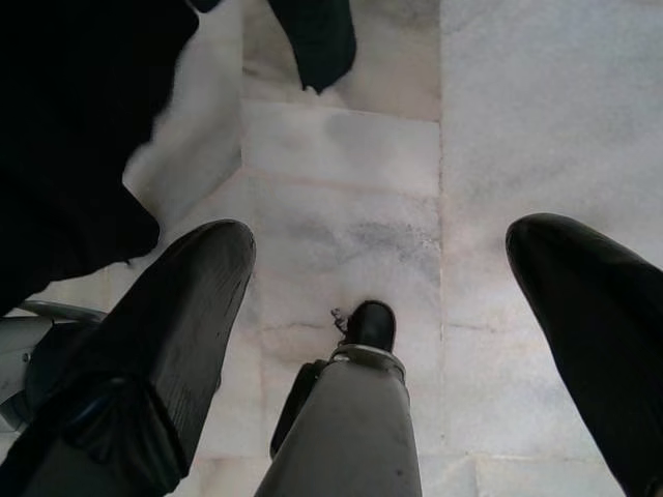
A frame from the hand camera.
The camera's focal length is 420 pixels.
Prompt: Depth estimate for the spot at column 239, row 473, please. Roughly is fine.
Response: Around 0.65 meters.

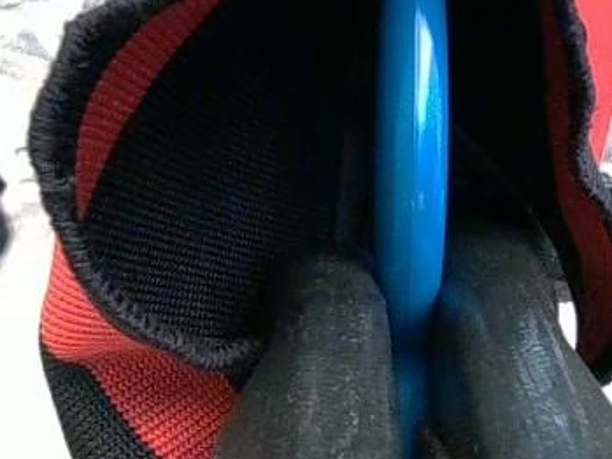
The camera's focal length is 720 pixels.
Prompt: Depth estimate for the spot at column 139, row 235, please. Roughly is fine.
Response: Around 0.08 meters.

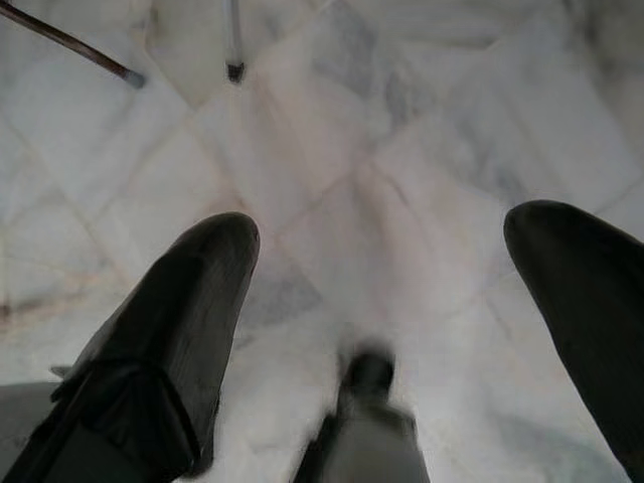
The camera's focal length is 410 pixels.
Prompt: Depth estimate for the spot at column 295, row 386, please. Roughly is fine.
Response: Around 0.64 meters.

